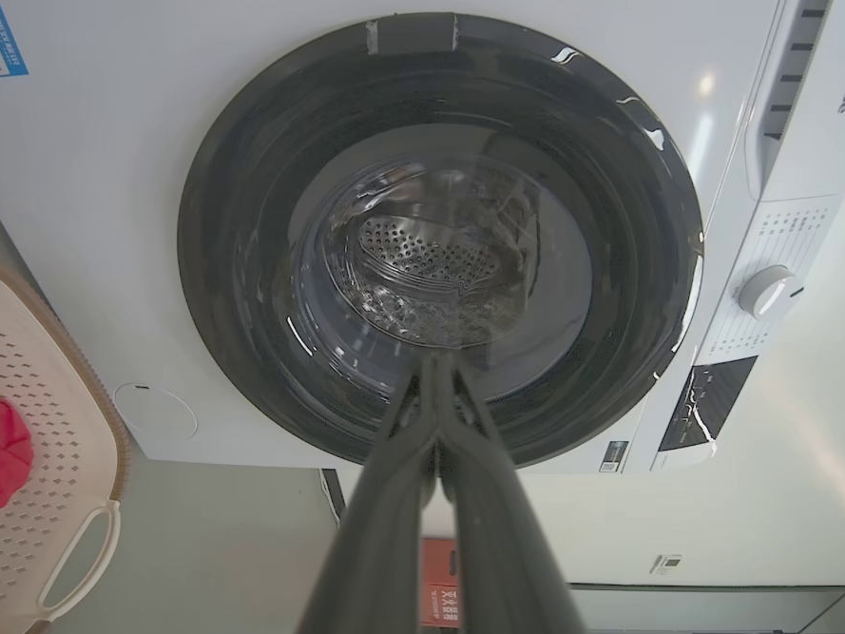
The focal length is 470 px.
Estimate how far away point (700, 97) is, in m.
0.412
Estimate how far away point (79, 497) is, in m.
0.490
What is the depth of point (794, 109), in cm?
42.0
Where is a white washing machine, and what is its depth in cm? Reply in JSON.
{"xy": [331, 170], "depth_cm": 44.2}
